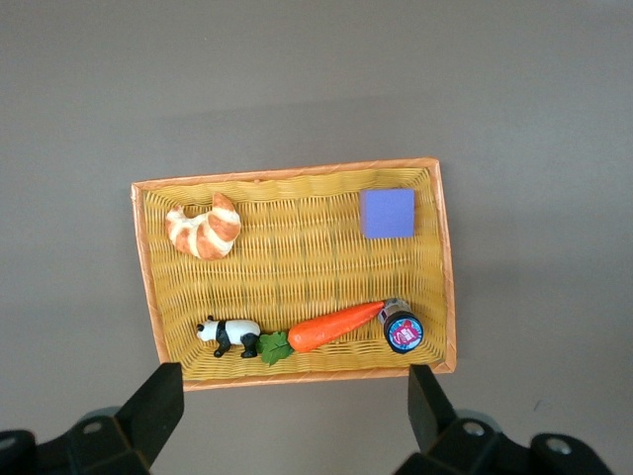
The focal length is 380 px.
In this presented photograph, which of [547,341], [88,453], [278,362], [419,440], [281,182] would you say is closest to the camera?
[88,453]

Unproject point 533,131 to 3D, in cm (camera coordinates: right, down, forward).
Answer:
(30.2, -15.6, 53.6)

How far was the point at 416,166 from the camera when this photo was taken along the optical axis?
0.48 meters

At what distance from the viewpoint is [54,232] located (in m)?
0.56

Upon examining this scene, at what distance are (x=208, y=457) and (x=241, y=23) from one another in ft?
2.12

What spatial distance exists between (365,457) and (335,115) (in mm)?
517

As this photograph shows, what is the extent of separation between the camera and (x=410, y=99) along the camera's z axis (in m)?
0.53

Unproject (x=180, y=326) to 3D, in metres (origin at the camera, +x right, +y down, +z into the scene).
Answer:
(-0.197, 0.119, 0.541)

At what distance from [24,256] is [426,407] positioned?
2.117 ft

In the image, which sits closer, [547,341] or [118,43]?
[118,43]

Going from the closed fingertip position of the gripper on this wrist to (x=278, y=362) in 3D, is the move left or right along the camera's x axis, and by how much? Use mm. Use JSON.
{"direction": "left", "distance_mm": 47}

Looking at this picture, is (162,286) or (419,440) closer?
(419,440)

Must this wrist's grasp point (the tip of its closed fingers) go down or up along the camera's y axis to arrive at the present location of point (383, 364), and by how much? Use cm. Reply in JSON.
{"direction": "down", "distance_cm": 10.5}

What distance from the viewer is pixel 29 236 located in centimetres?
55.8

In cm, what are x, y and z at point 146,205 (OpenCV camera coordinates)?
(-22.6, -4.8, 50.0)

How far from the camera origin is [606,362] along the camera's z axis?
57.1 cm

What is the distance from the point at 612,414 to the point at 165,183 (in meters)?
0.73

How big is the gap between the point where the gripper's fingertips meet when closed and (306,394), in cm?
45.0

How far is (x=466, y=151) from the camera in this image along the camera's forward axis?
0.54 meters

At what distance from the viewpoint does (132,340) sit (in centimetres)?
57.4

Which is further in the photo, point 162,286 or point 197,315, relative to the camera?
point 197,315

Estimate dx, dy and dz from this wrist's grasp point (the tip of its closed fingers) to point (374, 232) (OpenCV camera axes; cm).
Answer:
(7.9, -7.4, 32.1)

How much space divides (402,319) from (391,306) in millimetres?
49

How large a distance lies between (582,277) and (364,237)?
1.073ft

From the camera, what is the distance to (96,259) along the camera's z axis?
56.2 centimetres

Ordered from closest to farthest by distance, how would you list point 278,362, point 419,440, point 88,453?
point 88,453, point 419,440, point 278,362

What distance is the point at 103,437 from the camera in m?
0.10
